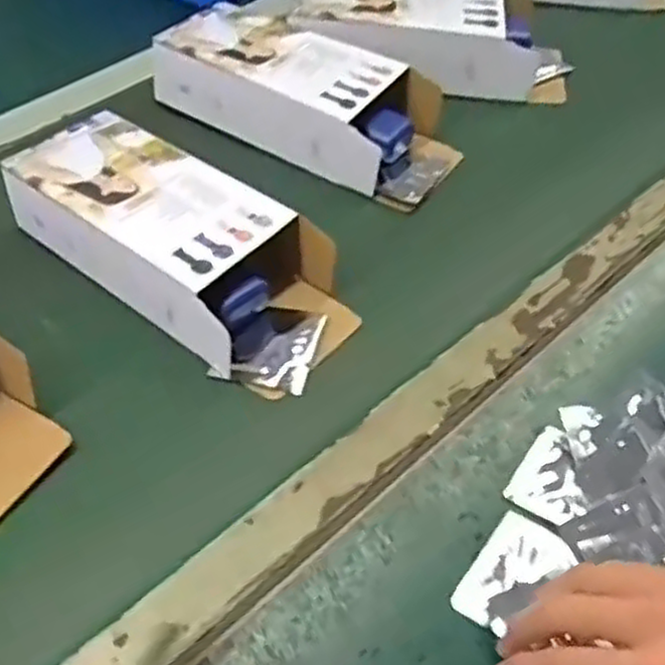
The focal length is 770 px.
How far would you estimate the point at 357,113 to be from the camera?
2.014ft

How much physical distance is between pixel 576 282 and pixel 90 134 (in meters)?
0.362

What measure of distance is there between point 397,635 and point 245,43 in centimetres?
49.3

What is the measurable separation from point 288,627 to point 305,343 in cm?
19.3

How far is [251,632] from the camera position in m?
0.378

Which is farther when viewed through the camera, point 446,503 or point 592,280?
point 592,280

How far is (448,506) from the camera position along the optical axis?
1.414 ft

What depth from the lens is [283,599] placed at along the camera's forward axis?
1.281ft

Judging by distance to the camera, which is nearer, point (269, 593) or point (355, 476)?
point (269, 593)

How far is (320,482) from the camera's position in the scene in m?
0.439

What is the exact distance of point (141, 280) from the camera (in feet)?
1.678

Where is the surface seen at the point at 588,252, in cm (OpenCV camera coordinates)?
(18.8, -5.7, 58.1)

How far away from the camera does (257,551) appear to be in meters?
0.410

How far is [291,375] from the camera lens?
0.491 meters

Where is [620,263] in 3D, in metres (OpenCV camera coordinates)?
(0.209, -0.048, 0.573)

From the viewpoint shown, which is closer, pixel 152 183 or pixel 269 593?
pixel 269 593

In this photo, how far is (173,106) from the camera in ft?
2.253

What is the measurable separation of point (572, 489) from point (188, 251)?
0.909 ft

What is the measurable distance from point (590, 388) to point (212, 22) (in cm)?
44.3

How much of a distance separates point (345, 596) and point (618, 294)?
0.299 metres

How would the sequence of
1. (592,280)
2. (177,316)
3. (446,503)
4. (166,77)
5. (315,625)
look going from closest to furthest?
(315,625), (446,503), (177,316), (592,280), (166,77)

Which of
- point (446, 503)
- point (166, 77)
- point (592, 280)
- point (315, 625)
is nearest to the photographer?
point (315, 625)

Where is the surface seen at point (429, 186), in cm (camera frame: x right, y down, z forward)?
(7.6, -11.1, 62.7)
